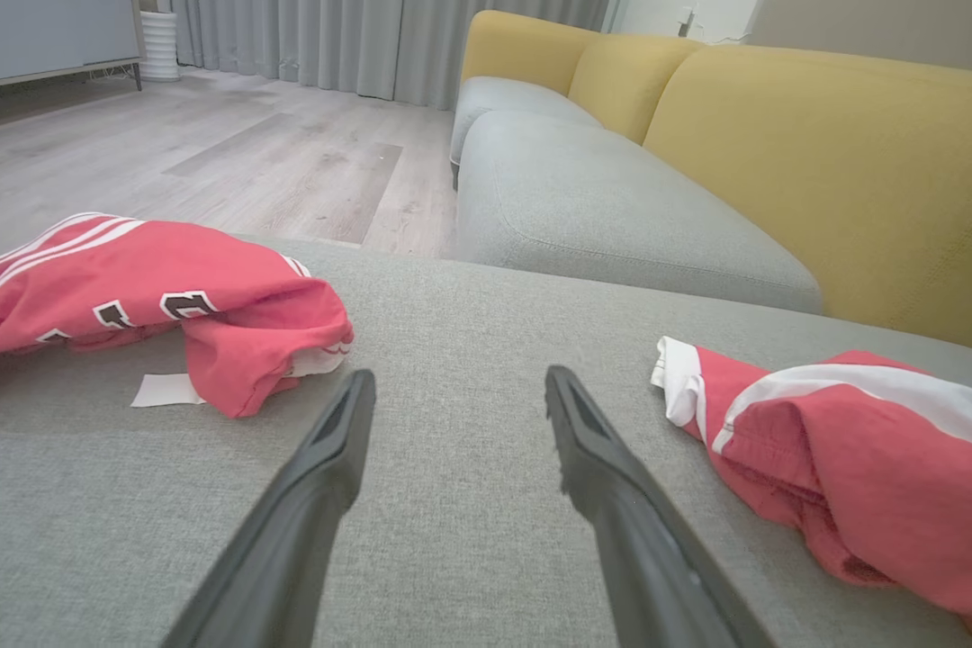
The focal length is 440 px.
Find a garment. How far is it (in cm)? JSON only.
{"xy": [871, 453], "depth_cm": 16.8}
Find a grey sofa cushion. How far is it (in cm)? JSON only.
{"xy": [579, 210], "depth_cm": 68.9}
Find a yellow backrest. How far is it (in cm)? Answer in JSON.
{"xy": [867, 151], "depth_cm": 69.8}
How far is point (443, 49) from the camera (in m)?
3.18
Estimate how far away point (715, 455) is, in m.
0.24
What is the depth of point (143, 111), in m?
2.01
